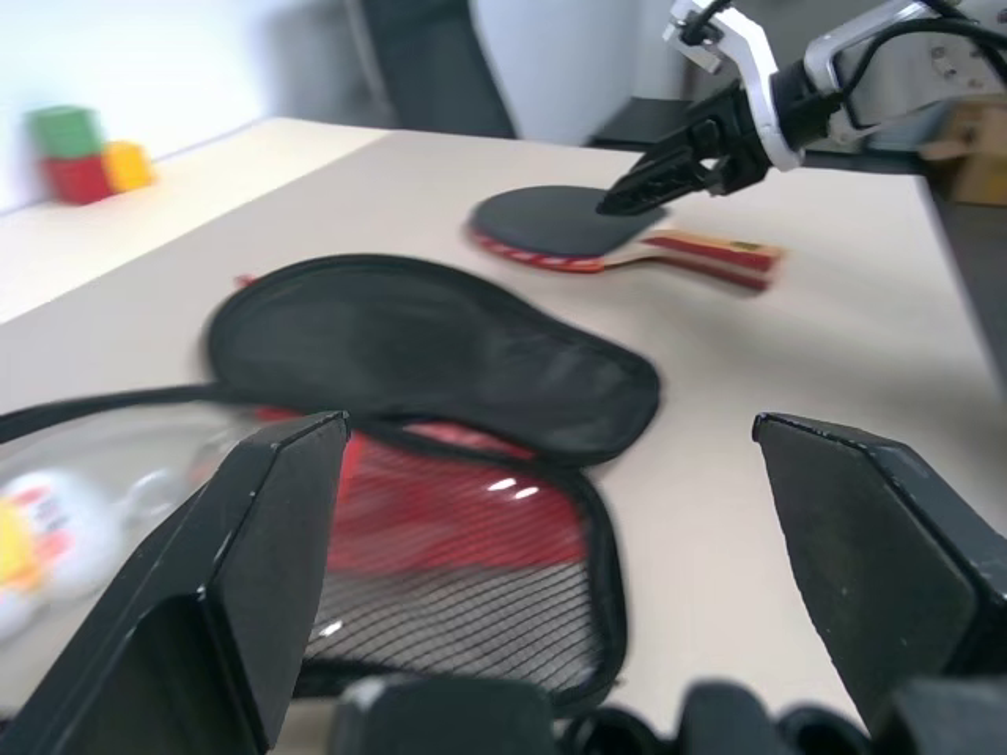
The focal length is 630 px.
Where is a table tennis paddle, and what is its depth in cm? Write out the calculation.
Location: (529, 236)
Endpoints: (469, 219), (779, 249)
Size in pixels = sqrt((779 - 469)^2 + (249 - 219)^2) = 311 px
Physical size ≈ 24.5 cm
Distance = focal length * physical size / size in pixels = 630 * 24.5 / 311 = 49.6 cm
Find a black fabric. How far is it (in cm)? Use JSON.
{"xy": [505, 370], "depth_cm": 34.2}
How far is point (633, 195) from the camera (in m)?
0.430
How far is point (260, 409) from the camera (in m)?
0.303
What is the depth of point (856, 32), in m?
0.313
